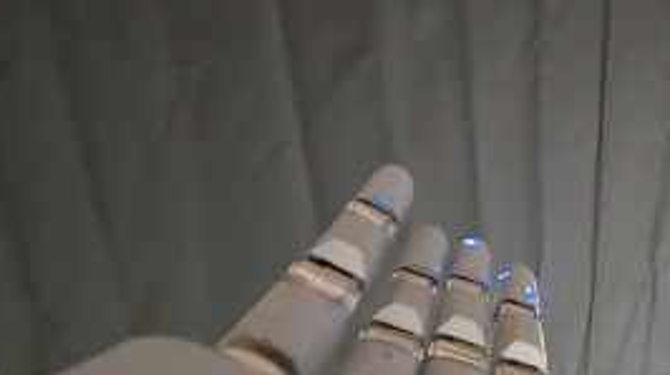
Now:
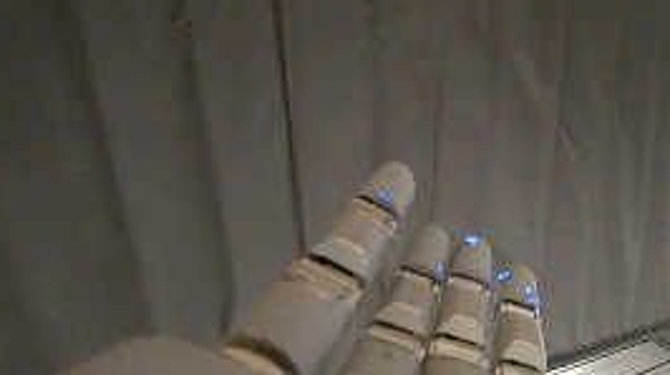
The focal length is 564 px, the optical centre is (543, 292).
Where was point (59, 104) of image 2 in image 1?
[449, 109]
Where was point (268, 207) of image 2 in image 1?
[575, 196]
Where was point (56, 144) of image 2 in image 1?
[444, 139]
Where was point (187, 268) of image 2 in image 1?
[512, 240]
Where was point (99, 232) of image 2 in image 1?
[460, 207]
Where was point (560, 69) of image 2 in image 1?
out of view
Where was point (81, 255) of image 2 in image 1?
[447, 223]
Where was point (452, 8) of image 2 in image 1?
out of view
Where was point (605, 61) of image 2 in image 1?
out of view
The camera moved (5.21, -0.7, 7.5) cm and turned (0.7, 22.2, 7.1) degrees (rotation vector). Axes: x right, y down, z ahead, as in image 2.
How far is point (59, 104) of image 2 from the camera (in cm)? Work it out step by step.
Same point in image 1: (449, 109)
Lens distortion: small, but non-square pixels can throw off triangulation
Depth by eye ~ 50.6 cm
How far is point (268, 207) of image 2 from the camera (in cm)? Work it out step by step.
Same point in image 1: (575, 196)
Lens distortion: small, but non-square pixels can throw off triangulation
Depth by eye ~ 63.9 cm
